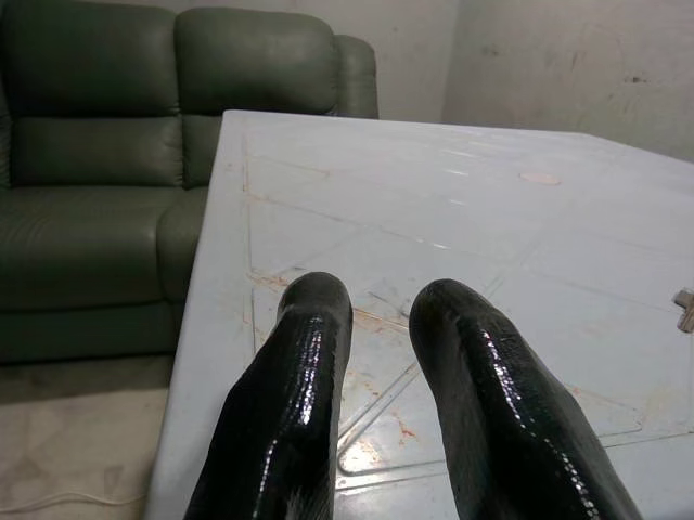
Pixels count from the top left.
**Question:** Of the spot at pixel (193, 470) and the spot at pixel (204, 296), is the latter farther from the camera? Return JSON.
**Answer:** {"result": true}

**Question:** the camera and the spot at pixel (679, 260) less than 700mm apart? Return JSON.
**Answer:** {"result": true}

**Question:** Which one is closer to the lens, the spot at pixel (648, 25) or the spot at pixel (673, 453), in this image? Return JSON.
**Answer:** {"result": "spot at pixel (673, 453)"}

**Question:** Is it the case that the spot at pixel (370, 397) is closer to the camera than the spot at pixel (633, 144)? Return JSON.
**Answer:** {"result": true}

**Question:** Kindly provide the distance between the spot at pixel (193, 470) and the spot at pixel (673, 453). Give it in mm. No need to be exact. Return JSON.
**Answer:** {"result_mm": 182}

